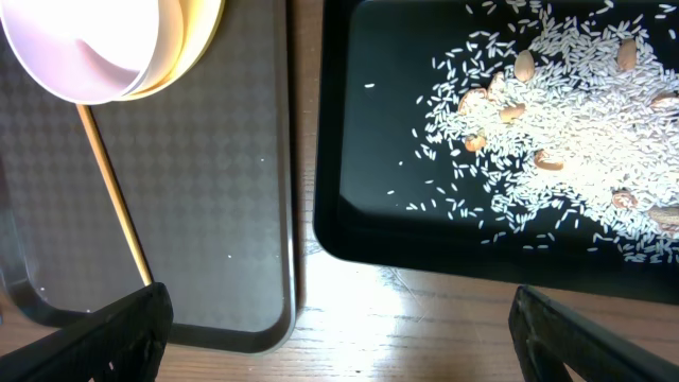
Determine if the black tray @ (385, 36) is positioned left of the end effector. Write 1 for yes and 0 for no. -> 0
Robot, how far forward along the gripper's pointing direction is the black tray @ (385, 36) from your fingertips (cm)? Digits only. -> 18.6
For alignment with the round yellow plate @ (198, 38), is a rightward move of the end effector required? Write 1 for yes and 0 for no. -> 0
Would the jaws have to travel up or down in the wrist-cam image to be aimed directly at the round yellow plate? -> up
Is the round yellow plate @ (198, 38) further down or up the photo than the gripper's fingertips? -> up
